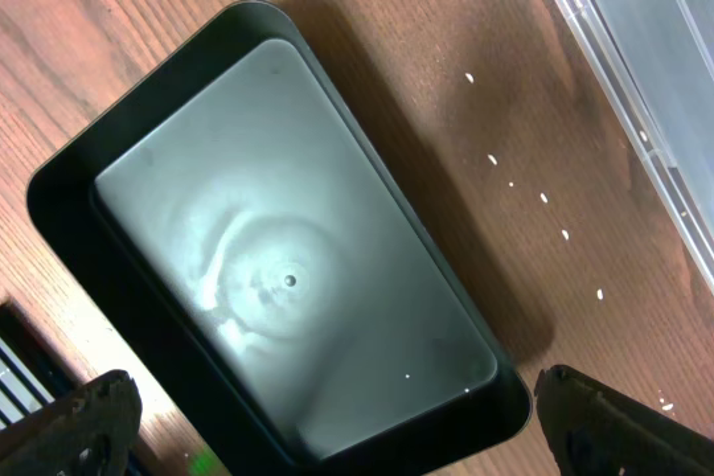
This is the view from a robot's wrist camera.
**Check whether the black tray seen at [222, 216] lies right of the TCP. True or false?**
false

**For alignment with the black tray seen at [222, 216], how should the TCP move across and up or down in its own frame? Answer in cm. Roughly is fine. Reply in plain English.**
In the tool frame, pointing the fingers straight at the black tray seen at [222, 216] calls for a shift of 7 cm left and 3 cm down.

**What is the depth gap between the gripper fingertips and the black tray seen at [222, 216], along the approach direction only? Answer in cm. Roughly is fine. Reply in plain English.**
Only counting the approach direction, the black tray seen at [222, 216] is forward of the fingertip plane by 18 cm.

